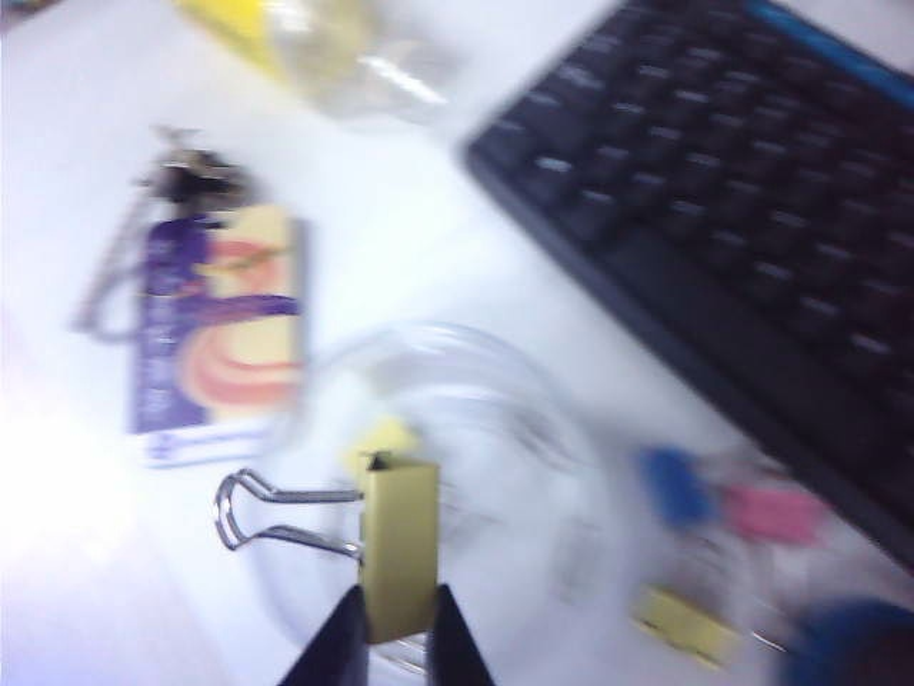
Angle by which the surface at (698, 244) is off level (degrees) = 6
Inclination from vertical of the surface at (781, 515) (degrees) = 73
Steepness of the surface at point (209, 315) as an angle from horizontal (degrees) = 3
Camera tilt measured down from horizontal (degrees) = 65
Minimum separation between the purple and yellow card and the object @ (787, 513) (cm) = 16.2
